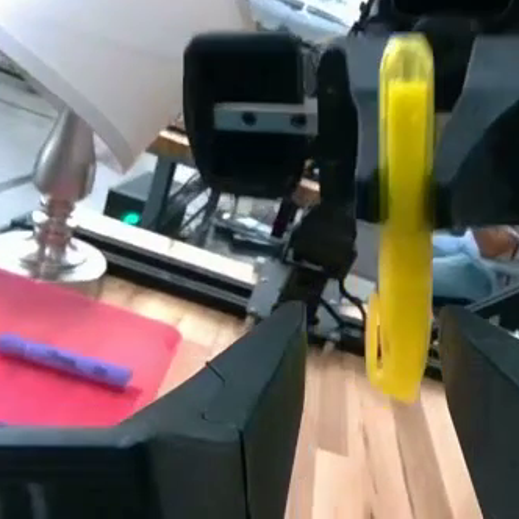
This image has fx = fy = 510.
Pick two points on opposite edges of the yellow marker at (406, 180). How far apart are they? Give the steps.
Real span ≈ 8.3 cm
Edges: (394, 398), (414, 35)
Span in the image = √((414 − 394)² + (398 − 35)²) = 364 px
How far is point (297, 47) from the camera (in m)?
0.18
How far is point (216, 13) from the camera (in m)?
0.48
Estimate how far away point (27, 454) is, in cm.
3.4
